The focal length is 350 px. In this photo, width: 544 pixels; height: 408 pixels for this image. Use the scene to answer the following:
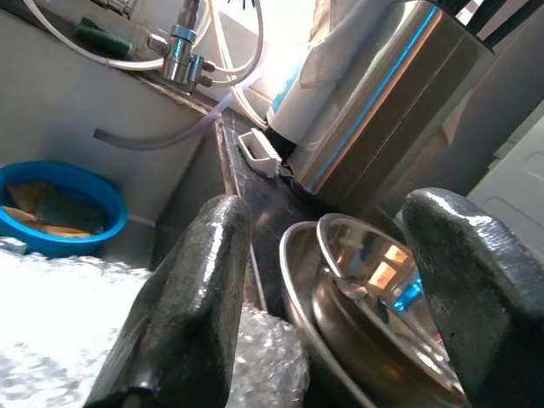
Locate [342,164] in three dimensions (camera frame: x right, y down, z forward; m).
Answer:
(0.076, -0.043, 0.377)

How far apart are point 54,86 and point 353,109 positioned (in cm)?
38.1

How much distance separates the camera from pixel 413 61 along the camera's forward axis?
0.340 meters

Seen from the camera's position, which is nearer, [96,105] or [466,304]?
[466,304]

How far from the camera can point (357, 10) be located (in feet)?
1.312

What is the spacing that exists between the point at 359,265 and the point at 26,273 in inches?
7.48

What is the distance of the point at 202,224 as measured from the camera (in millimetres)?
77

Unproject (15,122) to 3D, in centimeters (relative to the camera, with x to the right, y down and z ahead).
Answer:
(-34.0, -10.9, 46.1)

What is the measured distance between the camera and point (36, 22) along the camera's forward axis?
0.411 metres

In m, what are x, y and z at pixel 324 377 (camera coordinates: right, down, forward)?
(0.021, 0.071, 0.143)

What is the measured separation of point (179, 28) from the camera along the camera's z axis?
0.324m

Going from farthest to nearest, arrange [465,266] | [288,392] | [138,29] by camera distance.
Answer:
[138,29], [288,392], [465,266]

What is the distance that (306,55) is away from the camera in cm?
43.2

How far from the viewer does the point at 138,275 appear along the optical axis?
13.4 centimetres

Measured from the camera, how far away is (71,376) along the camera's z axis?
9.1 centimetres

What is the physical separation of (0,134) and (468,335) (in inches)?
22.70

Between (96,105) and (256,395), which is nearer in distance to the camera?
(256,395)

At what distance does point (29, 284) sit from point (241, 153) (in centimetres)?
30.9

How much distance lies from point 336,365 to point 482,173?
1.773 ft

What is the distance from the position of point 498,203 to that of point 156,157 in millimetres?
513

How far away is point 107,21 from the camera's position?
1.472ft

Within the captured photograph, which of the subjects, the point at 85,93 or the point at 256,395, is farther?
the point at 85,93

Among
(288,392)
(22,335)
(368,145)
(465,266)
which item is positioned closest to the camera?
(465,266)
